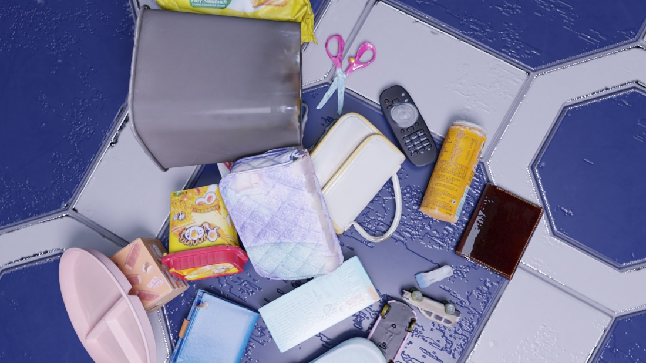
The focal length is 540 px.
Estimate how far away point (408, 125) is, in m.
0.828
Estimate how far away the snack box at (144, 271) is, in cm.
82.7
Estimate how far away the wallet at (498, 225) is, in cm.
81.7
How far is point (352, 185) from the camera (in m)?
0.789
